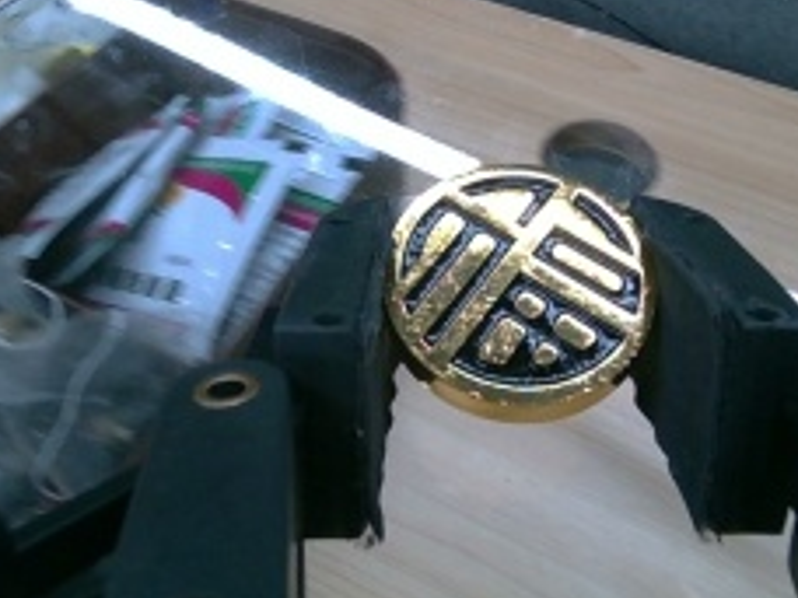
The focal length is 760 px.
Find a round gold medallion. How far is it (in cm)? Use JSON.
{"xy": [519, 281], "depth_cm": 8.8}
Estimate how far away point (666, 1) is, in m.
1.52
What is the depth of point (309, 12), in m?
0.39
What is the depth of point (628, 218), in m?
0.09
